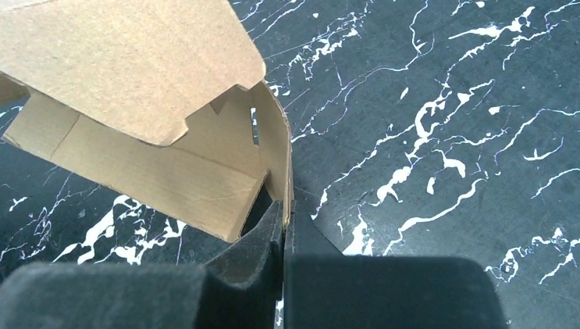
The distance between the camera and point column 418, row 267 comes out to 33 mm.
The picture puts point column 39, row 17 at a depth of 89 mm.
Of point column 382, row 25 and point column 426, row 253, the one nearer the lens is point column 426, row 253.
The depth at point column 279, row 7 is 289 mm.
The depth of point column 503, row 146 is 208 mm.
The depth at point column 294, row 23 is 280 mm.
